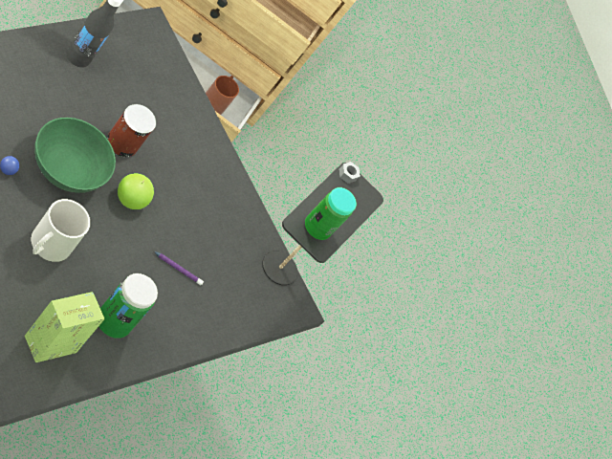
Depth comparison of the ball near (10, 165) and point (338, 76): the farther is point (338, 76).
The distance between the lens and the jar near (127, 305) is 11.3 feet.
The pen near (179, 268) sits 12.1 feet from the camera.
